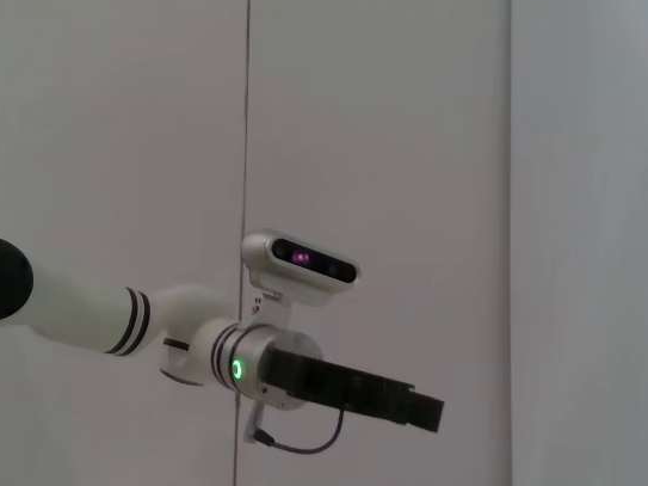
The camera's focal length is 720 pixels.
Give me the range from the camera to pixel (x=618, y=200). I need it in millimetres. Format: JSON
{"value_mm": 784}
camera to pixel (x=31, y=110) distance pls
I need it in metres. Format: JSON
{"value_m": 0.843}
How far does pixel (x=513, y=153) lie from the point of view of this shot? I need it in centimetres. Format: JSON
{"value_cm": 98.2}
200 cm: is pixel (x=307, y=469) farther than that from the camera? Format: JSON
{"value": false}
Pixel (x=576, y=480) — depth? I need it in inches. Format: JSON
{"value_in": 33.6}
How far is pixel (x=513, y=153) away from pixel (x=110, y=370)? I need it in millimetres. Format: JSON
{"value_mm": 590}
